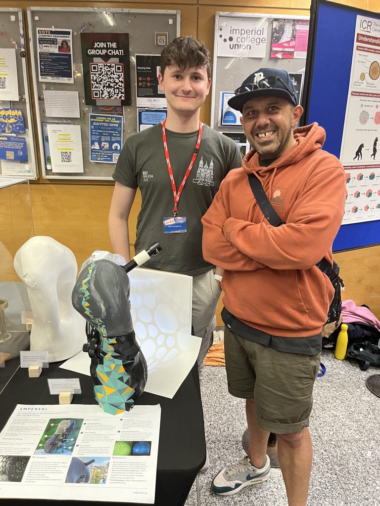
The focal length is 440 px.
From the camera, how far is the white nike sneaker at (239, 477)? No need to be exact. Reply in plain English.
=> Somewhere near 177 centimeters.
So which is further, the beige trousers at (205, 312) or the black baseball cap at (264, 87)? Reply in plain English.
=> It's the beige trousers.
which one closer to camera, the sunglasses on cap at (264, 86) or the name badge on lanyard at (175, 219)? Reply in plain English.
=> The sunglasses on cap, by the look of it.
